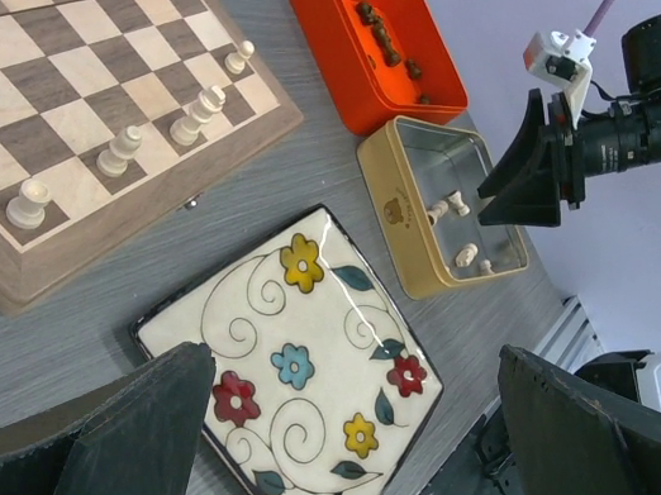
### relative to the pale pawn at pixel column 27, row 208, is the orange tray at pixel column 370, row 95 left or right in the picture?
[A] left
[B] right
B

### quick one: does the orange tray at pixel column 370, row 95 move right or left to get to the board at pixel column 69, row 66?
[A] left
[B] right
A

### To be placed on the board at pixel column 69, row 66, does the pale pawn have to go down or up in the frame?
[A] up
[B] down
A

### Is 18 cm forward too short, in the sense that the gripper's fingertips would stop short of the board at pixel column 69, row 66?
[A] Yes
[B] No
A

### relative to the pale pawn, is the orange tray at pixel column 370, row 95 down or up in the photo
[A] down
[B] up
B

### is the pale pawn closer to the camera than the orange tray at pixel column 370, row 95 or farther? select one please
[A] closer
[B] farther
A

